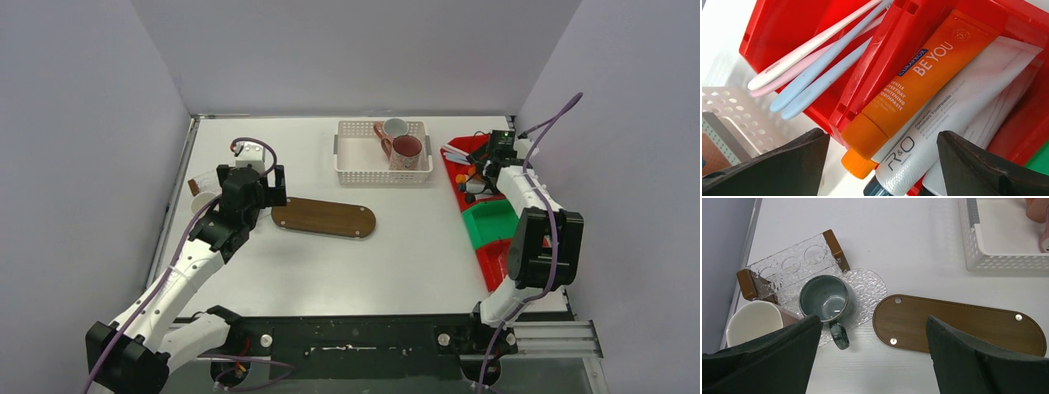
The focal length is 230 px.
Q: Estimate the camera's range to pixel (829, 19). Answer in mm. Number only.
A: 262
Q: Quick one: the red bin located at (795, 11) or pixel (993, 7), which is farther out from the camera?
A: red bin located at (795, 11)
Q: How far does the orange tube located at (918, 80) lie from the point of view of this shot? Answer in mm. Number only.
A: 170
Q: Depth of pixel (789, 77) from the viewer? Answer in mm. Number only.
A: 239
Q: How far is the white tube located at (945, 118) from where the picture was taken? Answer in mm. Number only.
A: 172
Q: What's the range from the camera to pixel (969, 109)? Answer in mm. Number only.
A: 169
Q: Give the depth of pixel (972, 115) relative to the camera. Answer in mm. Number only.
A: 171
